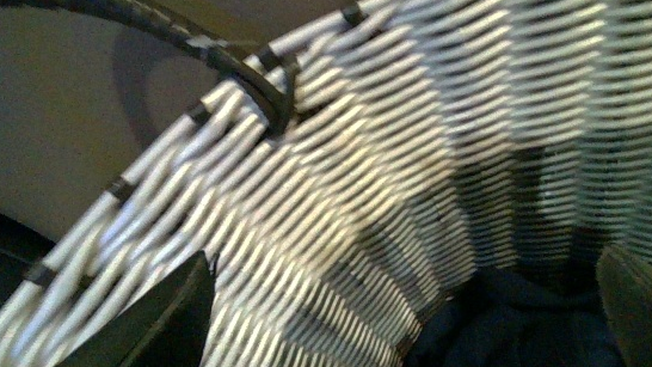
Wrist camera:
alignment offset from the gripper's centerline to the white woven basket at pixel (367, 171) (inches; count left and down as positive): (0.1, 2.1)
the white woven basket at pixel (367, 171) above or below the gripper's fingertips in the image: above
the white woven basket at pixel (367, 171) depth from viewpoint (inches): 9.0
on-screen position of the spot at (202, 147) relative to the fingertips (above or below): above
